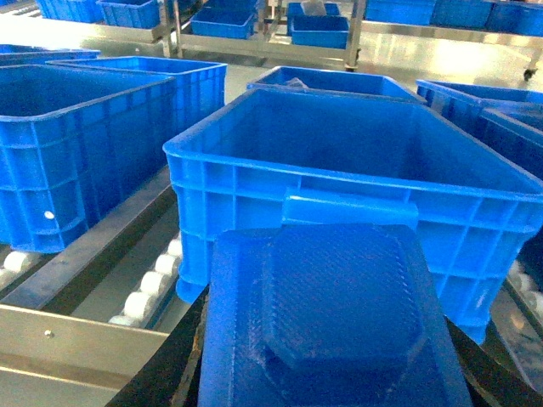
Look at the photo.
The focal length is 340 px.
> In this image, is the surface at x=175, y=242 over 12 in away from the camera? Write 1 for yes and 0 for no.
1
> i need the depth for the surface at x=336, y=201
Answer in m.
0.256 m.
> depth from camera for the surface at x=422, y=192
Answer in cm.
25.3 cm.
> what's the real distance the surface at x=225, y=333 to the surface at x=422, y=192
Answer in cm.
23.0 cm.
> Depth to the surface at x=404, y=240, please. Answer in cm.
7.0 cm.
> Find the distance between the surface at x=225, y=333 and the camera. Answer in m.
0.061 m.
